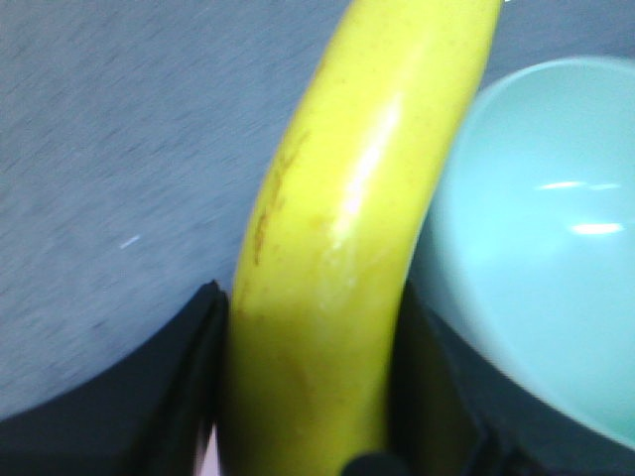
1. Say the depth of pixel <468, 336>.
About 19.0 centimeters.
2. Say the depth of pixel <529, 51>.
About 40.9 centimeters.
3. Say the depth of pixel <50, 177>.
About 29.0 centimeters.
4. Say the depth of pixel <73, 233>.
About 27.5 centimeters.
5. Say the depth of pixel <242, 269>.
About 10.6 centimeters.
